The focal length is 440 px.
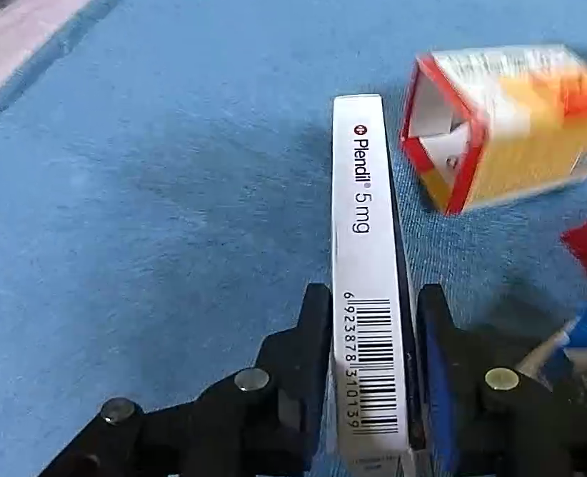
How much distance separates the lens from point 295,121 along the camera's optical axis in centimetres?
20.0

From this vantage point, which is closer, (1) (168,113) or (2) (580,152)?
(2) (580,152)

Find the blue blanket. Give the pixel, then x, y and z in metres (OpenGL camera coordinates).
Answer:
(155, 160), at (-0.064, 0.034, -0.192)

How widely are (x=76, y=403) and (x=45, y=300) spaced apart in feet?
0.147

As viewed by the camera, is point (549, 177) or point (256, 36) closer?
point (549, 177)

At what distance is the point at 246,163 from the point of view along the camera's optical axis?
0.619ft

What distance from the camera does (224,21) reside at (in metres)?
0.248

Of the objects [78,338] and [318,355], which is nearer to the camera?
[318,355]

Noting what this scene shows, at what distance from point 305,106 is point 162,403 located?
14.6cm

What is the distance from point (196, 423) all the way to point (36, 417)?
0.357 feet

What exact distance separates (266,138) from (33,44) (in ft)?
0.705

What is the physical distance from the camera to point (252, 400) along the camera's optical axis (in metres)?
0.078

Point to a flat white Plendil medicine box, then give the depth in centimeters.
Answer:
(365,266), 10.7 centimeters

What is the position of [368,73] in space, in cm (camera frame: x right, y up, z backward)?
(3.8, 8.6, -21.5)

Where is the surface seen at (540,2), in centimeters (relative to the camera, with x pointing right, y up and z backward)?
(18.3, 17.8, -25.8)

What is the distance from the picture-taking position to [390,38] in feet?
0.761

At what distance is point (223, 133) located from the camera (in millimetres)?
198

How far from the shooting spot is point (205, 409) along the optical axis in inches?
2.99

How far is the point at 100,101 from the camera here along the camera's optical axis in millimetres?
216
